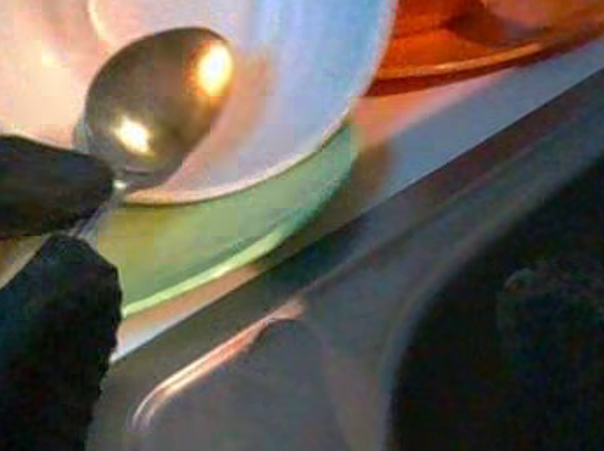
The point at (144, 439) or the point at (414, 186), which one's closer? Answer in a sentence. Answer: Of the two, the point at (414, 186) and the point at (144, 439), the one nearest the camera is the point at (144, 439).
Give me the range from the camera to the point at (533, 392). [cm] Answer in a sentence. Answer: The estimated depth of the point at (533, 392) from the camera is 9.6 cm.
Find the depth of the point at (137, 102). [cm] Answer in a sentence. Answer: The camera's distance to the point at (137, 102) comes out to 22.6 cm.
